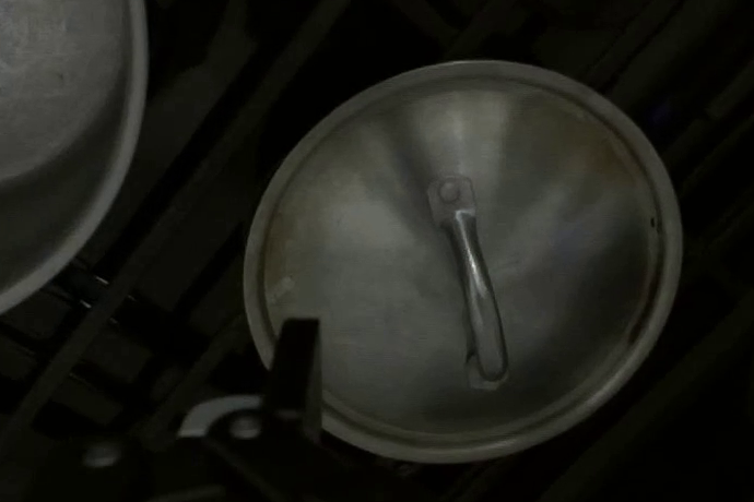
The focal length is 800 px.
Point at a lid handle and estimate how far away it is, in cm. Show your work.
Location: (449, 194)
Edges: (447, 177), (492, 389)
Span in the image = √((492 - 447)² + (389 - 177)²) = 217 px
True span ≈ 8.9 cm
Depth = focal length × true span / span in the image = 800 × 8.9 / 217 = 32.8 cm
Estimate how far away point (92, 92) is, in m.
0.302
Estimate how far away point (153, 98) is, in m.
0.315
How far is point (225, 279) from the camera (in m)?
0.350
